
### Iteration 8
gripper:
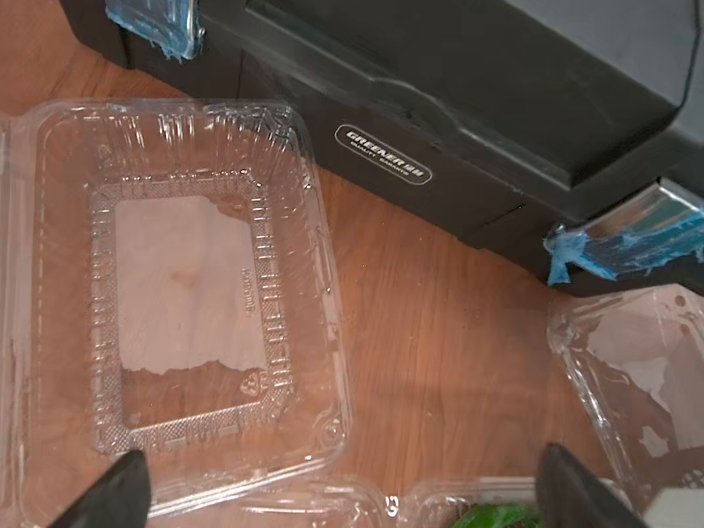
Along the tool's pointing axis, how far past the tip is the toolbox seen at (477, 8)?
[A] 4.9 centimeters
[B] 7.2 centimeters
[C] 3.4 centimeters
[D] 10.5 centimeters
D

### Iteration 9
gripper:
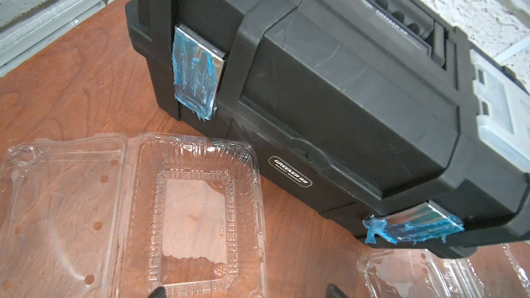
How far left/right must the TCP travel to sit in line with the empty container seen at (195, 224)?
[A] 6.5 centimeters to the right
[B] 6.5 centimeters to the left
B
